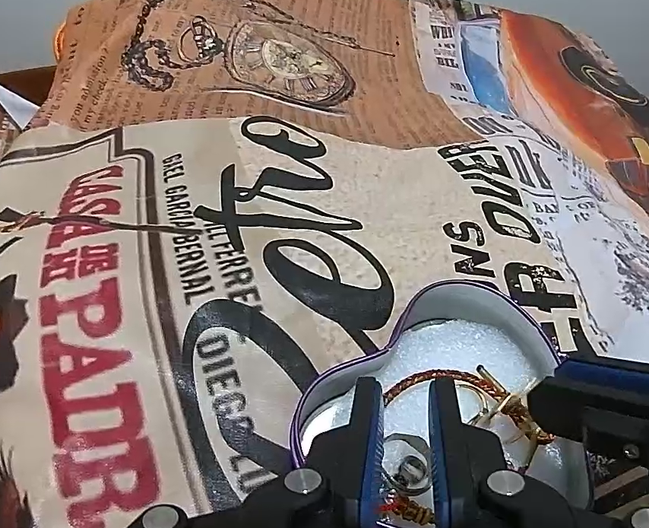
Query: Estimate how far from the lens the spot at (229, 433) is. Measure in centimeters. Roughly is fine. Tell me briefly.
Result: Depth: 16 cm.
Query: I need the actual distance from the spot at (464, 189) to the spot at (538, 502), not the on-screen one. Measure in centimeters. Roughly is fine. Tell me briefly.
Result: Around 22 cm, point to point.
Query: Depth estimate for the spot at (131, 444), please. Measure in centimeters. Roughly is fine. Tell me briefly.
Result: 15 cm.
